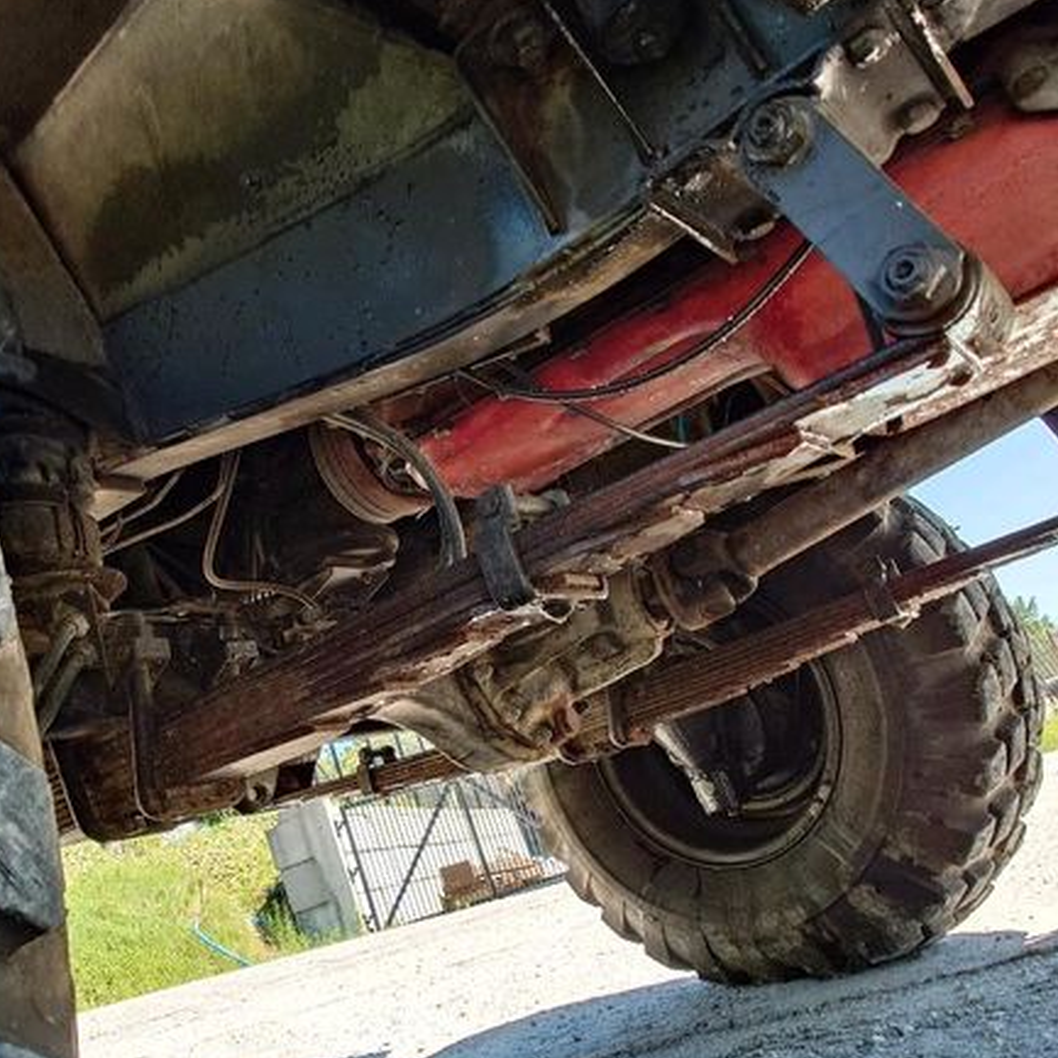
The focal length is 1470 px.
> Not the pixel distance, the real one: how far is the large off-road tire located at (839, 788) from the black cable located at (670, 362) in centimeters? Roughly is fine. Just the number.
110
> Am I right that the black cable located at (670, 362) is wider than 2 centimeters?
No
> What's the distance to the large off-road tire located at (839, 788) from the camera position in centimeters? Roughly is fine. Just the number.
221
> Give the depth of the black cable located at (670, 362) relative to the camera. Measure in centimeters. Roughly is fine. Just the number.
133
